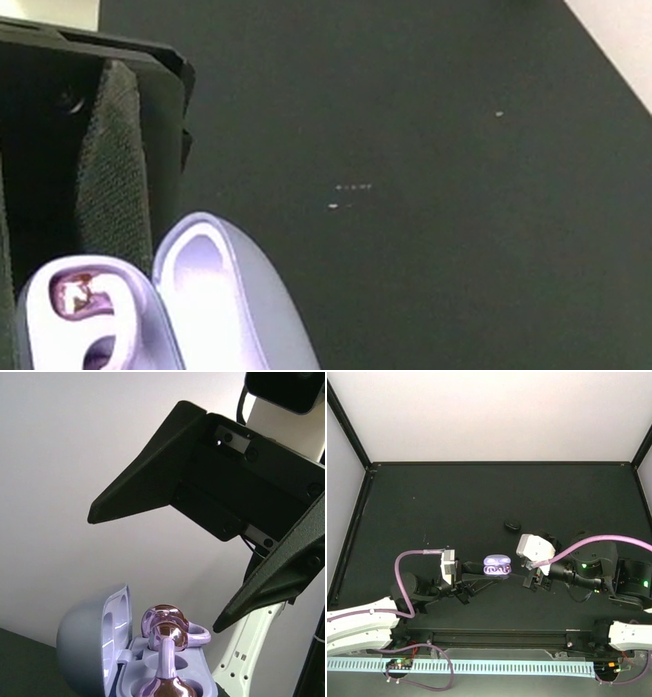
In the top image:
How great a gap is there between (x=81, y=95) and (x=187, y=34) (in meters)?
0.527

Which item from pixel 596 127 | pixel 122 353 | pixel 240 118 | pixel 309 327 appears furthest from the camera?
pixel 596 127

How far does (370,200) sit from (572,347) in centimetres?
18.9

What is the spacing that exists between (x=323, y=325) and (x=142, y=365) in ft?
1.331

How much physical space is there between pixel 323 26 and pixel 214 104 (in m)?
0.168

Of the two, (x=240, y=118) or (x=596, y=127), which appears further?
(x=596, y=127)

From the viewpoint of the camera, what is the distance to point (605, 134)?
0.779 metres

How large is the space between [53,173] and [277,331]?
76mm

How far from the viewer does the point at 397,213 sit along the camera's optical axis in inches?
24.68

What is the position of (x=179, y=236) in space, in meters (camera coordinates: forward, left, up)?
(0.151, 0.028, -0.010)

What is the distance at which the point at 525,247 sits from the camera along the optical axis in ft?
2.119

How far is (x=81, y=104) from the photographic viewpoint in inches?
7.09

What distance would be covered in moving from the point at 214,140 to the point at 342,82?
0.151 m

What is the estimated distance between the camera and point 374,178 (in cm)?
64.5

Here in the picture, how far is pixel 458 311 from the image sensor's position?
1.913ft

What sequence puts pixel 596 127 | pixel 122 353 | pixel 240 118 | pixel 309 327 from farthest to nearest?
pixel 596 127 → pixel 240 118 → pixel 309 327 → pixel 122 353

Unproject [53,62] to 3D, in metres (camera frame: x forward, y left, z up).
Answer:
(0.171, 0.060, 0.027)

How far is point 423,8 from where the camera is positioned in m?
0.826

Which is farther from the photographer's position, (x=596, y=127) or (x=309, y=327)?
(x=596, y=127)

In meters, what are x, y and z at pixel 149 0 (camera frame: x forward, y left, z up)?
(0.704, 0.160, 0.167)

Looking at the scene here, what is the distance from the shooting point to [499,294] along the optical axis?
605 millimetres

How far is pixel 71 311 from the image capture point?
14.1cm

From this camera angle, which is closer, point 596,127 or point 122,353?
point 122,353
